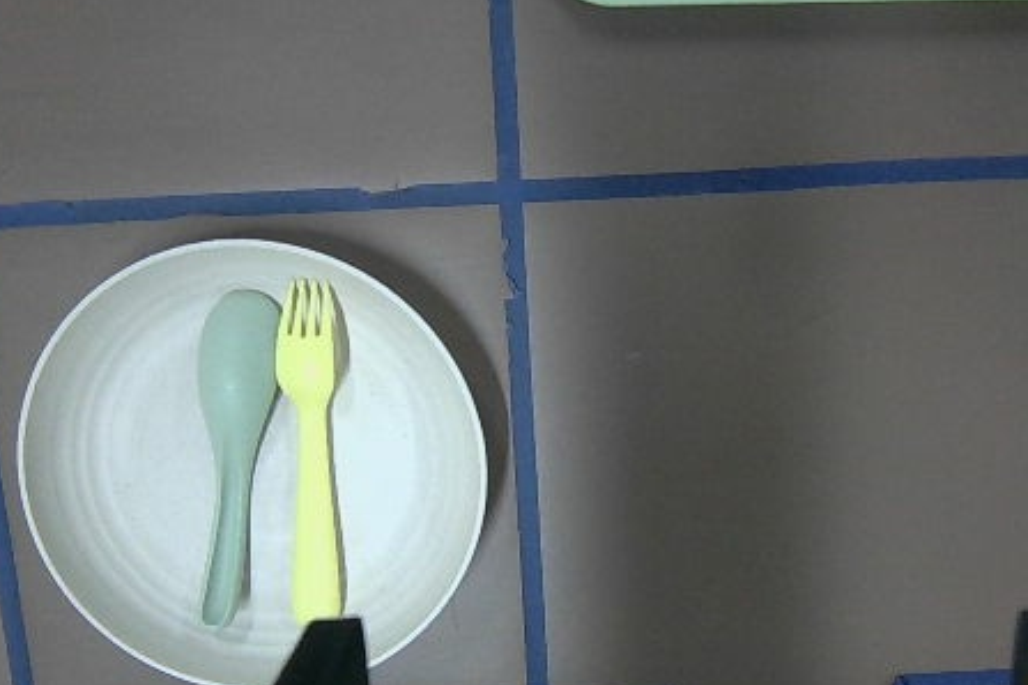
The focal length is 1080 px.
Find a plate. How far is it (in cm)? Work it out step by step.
Position in the image: (113, 437)
Edge pixels: (27, 513), (475, 410)
Size in pixels = √((475 - 27)² + (513 - 410)²) = 460 px
Actual size ≈ 20.2 cm
Depth = focal length × actual size / size in pixels = 1080 × 20.2 / 460 = 47.4 cm
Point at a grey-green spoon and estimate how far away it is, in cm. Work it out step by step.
Position in the image: (235, 352)
Edge pixels: (230, 620), (240, 291)
Size in pixels = √((240 - 230)² + (620 - 291)²) = 329 px
Actual size ≈ 15.1 cm
Depth = focal length × actual size / size in pixels = 1080 × 15.1 / 329 = 49.6 cm
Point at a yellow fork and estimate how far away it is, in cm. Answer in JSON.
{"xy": [307, 357], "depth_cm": 46.1}
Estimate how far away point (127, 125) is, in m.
0.456
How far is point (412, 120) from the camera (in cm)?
45.8
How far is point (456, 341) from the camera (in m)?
0.477
